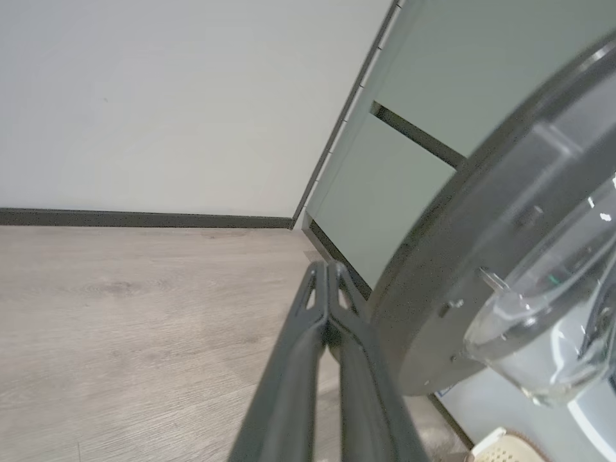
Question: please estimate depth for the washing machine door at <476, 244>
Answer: approximately 0.177 m

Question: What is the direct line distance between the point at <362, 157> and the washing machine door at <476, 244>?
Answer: approximately 0.727 m

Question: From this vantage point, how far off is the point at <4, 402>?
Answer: approximately 0.440 m

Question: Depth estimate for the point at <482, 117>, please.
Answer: approximately 0.599 m

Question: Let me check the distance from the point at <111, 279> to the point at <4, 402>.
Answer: approximately 0.289 m

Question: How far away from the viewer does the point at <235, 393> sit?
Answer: approximately 0.591 m

